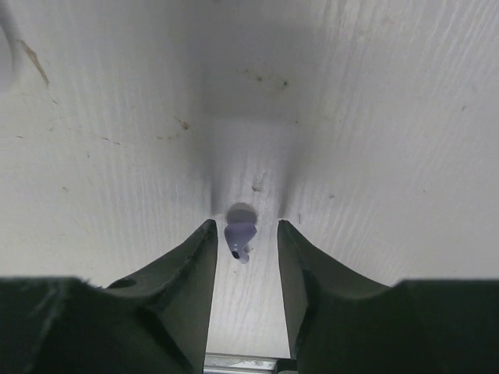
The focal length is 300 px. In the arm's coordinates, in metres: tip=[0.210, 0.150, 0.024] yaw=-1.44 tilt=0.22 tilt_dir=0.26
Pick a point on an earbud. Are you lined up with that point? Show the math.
Earbud: pixel (240, 232)
Going straight down, the gripper lands at: (248, 214)
Gap right in the picture ≈ -0.004 m
Gap up in the picture ≈ -0.007 m
Picture right, in the arm's axes = (cos(yaw), sin(yaw)) = (cos(-1.44), sin(-1.44)) = (0.130, -0.991)
Picture up, in the arm's axes = (-sin(yaw), cos(yaw)) = (0.991, 0.130)
Move = gap right · picture right + gap up · picture up = -0.004 · (0.130, -0.991) + (-0.007) · (0.991, 0.130) = (-0.007, 0.003) m
New position = tip + move = (0.210, 0.150) + (-0.007, 0.003) = (0.203, 0.153) m
Distance to move = √((-0.007)² + 0.003²) = 0.008 m
Lined up (within 0.02 m)? 0.008 < 0.02, so yes
